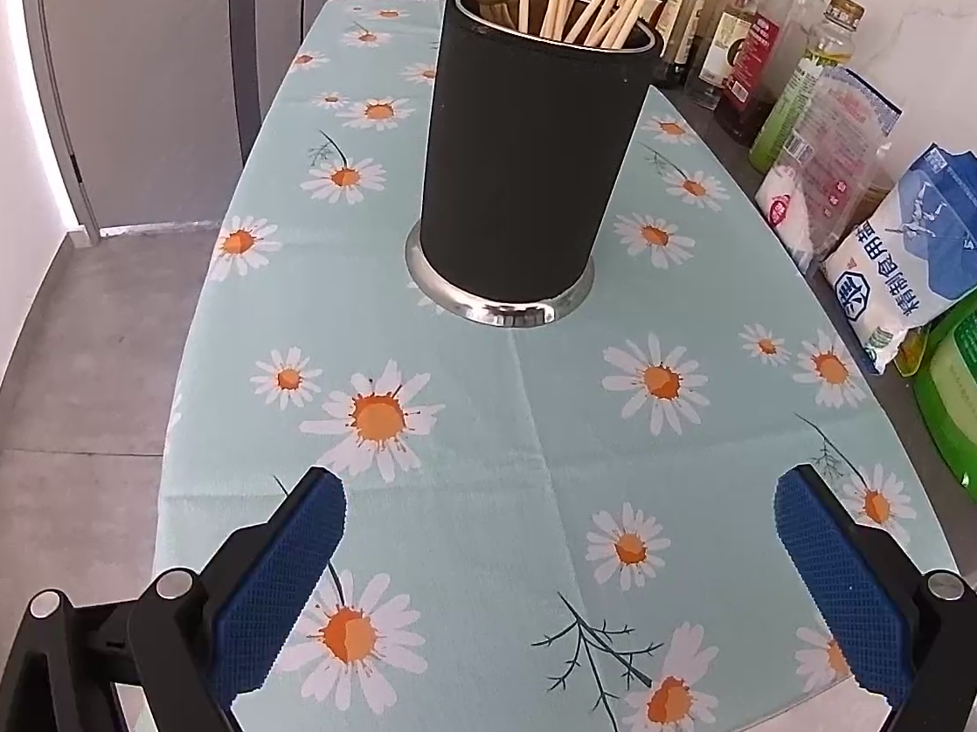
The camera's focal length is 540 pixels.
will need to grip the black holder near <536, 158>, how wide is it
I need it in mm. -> I'd say 98 millimeters.
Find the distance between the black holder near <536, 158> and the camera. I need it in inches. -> About 9.3 inches.
